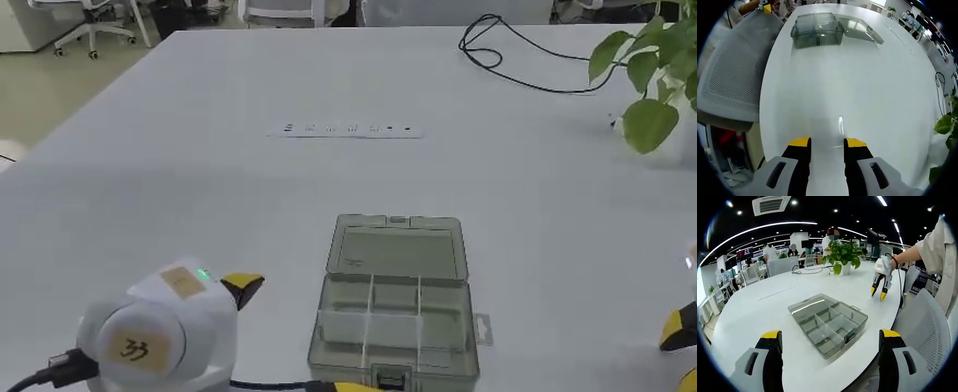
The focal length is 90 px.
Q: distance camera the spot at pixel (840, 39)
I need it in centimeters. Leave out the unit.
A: 15.9
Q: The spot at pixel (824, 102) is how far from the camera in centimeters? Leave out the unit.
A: 13.7
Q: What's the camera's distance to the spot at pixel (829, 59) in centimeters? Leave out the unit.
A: 16.3
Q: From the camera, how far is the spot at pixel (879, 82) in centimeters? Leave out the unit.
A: 15.2
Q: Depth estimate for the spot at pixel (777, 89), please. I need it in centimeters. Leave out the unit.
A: 14.2
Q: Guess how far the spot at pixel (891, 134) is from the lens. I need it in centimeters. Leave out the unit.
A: 12.1
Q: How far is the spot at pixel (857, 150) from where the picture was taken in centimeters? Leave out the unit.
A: 7.0
